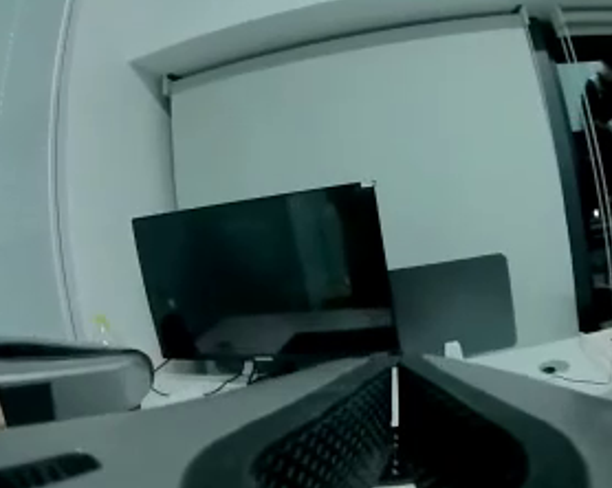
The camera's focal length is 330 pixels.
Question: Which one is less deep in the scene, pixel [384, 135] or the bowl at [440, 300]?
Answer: I can't see the bowl here.

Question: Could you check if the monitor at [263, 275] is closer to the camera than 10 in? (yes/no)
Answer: No

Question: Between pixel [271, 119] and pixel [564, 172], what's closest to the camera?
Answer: Pixel [564, 172]

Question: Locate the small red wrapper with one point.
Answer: There isn't a small red wrapper in this view.

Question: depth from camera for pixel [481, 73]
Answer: Approx. 32.8 in

